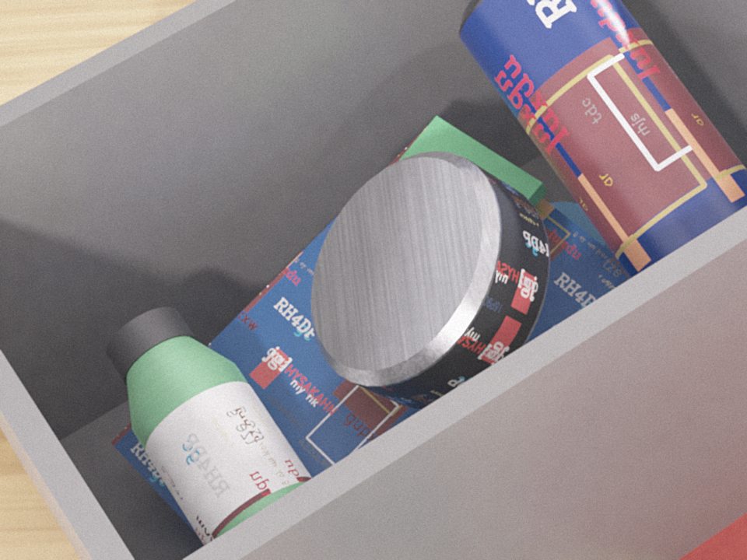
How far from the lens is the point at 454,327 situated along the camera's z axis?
21.14 inches

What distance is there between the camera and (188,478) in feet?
1.856

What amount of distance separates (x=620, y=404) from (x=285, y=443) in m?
0.125

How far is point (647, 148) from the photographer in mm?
555

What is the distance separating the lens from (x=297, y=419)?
61.3 cm

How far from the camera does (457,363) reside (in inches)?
21.45

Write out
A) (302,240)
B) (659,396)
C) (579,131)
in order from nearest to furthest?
1. (659,396)
2. (579,131)
3. (302,240)

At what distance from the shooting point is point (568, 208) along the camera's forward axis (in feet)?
2.123

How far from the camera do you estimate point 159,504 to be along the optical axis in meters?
0.660

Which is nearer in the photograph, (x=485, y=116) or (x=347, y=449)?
(x=347, y=449)

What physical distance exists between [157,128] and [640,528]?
0.222 m

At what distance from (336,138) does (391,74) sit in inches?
1.32

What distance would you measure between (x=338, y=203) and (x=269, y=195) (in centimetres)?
3.8

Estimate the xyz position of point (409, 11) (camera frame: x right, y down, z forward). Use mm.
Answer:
(14, -102, 637)

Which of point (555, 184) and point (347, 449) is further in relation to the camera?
point (555, 184)

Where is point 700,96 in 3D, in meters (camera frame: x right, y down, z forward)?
(0.127, -0.071, 0.653)

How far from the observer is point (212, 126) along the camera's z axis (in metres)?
0.618
